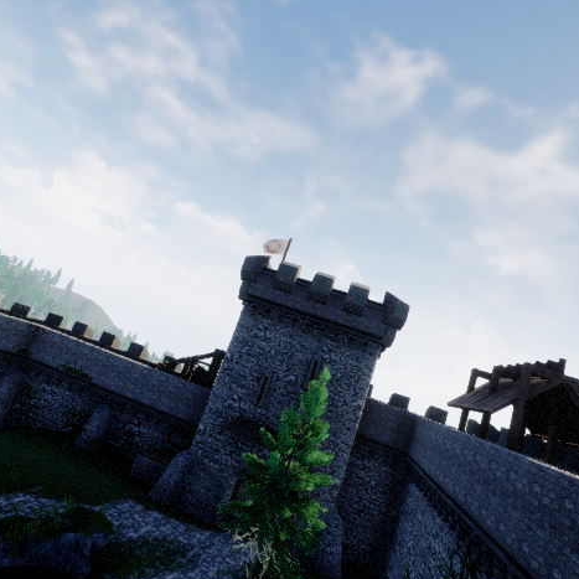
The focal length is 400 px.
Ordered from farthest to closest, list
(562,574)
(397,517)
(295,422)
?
(397,517), (295,422), (562,574)

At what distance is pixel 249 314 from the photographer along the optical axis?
1105 inches

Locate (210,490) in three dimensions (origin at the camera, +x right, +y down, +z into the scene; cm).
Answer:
(-503, 1280, 2556)

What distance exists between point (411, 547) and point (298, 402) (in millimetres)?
9861

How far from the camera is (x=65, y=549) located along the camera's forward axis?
15434 millimetres

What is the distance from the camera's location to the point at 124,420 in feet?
101

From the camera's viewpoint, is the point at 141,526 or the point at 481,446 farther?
the point at 141,526

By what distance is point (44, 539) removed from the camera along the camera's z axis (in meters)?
15.3

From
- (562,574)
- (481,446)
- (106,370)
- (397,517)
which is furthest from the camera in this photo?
(106,370)

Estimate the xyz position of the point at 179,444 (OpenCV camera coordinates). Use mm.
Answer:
(-8254, 11687, 30060)

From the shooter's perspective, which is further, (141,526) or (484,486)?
(141,526)

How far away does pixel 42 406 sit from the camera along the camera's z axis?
104 ft

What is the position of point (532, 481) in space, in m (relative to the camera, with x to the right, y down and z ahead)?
(6.69, 5.33, 11.10)

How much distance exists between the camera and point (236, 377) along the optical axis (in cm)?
2715

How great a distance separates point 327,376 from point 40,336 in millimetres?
26145

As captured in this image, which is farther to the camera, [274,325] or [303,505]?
[274,325]

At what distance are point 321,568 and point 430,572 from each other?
807 cm

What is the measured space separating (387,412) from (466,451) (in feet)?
38.2

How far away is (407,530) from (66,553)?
17.5m

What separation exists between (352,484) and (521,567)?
1830 cm

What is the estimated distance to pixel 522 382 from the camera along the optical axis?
1533 centimetres

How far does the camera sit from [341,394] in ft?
85.9

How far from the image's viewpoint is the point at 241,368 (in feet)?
89.4
